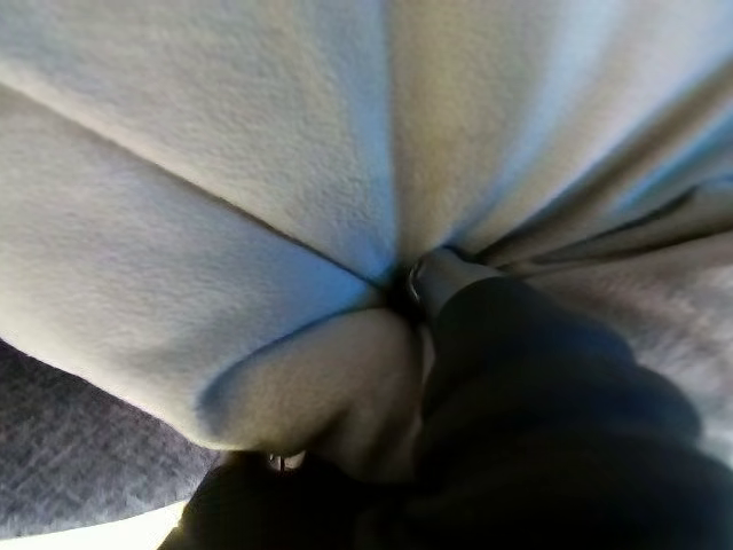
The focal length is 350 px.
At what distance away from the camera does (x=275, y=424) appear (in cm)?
7.2

